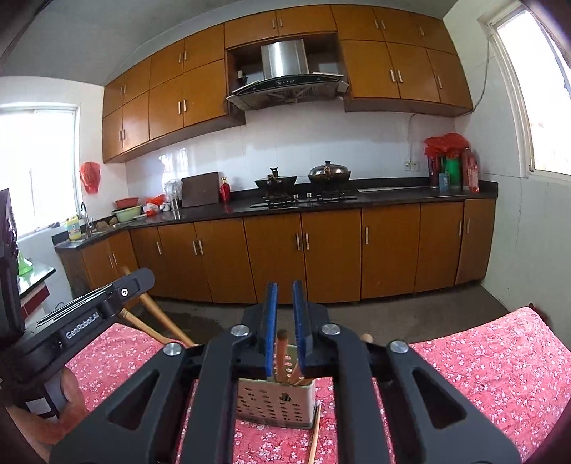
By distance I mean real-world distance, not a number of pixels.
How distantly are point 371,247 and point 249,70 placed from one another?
184.1cm

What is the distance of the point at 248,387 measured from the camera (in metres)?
0.20

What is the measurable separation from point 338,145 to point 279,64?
83.8 cm

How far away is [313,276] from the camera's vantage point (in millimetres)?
1455

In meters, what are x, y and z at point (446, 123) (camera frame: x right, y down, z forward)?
(1.525, -1.024, 1.478)

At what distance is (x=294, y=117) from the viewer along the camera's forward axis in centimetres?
171.8

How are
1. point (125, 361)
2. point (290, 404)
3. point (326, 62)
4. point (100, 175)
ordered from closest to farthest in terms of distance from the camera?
point (290, 404)
point (125, 361)
point (326, 62)
point (100, 175)

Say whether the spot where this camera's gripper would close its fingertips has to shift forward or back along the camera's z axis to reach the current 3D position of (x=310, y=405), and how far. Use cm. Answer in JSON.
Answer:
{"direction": "forward", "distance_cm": 7.6}

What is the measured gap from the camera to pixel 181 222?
1494 mm

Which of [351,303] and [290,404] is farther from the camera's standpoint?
[351,303]

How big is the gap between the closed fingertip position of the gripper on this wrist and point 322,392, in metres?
0.29

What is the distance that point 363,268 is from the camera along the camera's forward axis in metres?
1.39

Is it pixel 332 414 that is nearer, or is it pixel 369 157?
pixel 332 414

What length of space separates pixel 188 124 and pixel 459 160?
2230 millimetres

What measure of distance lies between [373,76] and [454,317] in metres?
1.78

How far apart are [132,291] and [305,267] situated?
1.35 meters

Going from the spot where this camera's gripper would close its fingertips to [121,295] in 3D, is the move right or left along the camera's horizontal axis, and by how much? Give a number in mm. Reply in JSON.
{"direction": "left", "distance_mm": 112}

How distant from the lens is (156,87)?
56.12 inches

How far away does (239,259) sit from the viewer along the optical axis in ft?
4.91

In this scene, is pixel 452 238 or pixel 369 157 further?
pixel 369 157

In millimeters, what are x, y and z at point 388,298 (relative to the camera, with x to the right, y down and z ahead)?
(783, 505, 1480)

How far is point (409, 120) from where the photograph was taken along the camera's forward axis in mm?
1553

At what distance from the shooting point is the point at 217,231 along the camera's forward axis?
4.804ft

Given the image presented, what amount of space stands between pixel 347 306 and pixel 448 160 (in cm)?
145.5

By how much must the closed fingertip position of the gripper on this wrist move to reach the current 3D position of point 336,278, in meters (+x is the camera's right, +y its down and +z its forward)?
(0.344, 0.277, 1.307)

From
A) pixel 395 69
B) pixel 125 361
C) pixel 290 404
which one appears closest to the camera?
pixel 290 404

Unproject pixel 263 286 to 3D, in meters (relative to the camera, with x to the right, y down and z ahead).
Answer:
(-0.153, 0.387, 1.534)
